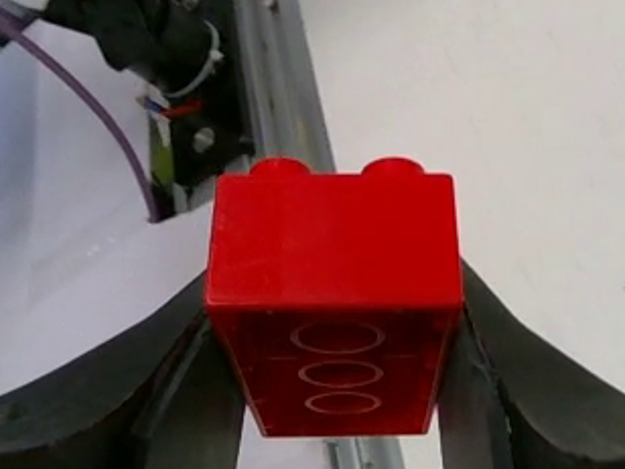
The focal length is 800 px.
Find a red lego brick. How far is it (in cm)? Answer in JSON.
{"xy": [331, 297], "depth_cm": 9.6}
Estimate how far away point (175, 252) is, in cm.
56.0
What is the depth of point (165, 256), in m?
0.564
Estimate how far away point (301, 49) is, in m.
0.579
